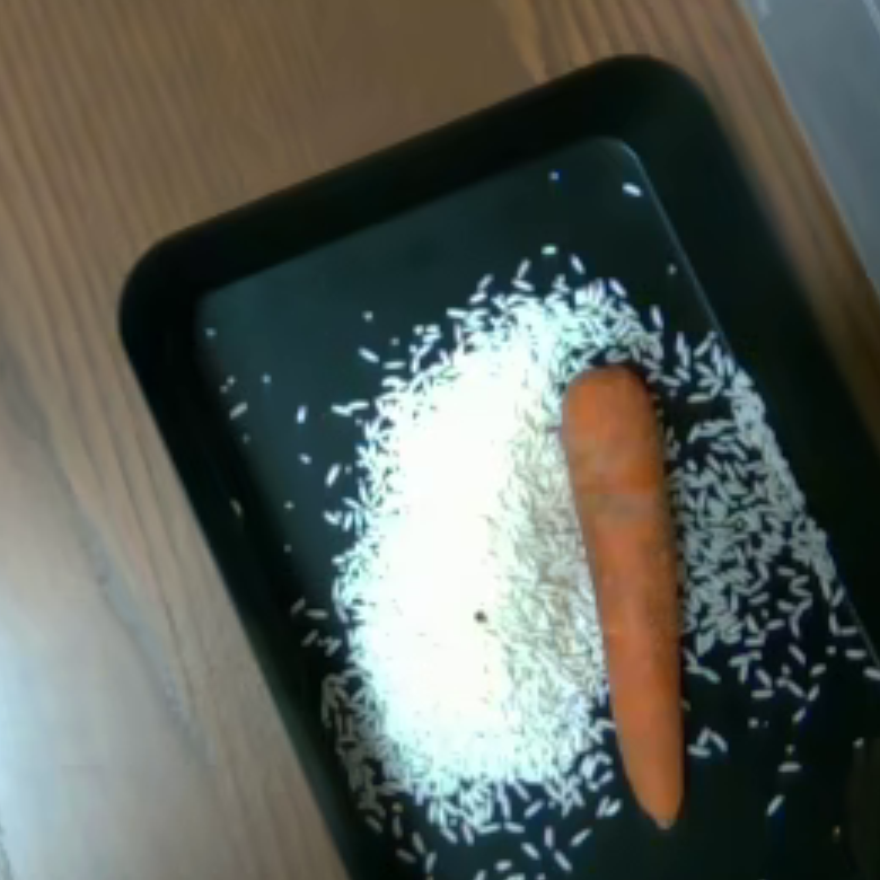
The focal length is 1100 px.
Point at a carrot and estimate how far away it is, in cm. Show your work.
Position in the image: (614, 434)
Opposite edges: (601, 371), (676, 822)
Span in pixels = √((676 - 601)² + (822 - 371)²) = 457 px
Actual span ≈ 13.8 cm
Distance = focal length · actual span / span in pixels = 1100 · 13.8 / 457 = 33.2 cm
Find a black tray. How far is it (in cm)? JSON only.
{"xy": [282, 286], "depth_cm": 35.2}
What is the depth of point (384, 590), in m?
0.340
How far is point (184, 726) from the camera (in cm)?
33.5
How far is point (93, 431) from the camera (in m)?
0.346
